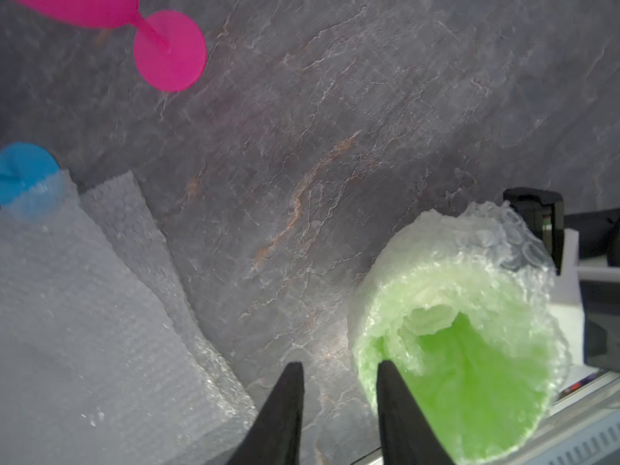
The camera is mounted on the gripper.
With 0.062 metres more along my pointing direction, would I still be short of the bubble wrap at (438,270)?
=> no
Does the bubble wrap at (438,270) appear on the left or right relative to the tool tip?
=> Measured against the claw, the bubble wrap at (438,270) lies right.
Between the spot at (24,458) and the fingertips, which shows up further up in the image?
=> The fingertips are further up in the image.
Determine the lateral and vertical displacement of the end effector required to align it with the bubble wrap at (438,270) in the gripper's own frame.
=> Aligning the claw with the bubble wrap at (438,270) in the gripper's frame takes 0.046 metres right and 0.022 metres up.
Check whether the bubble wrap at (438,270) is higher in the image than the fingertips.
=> Yes.
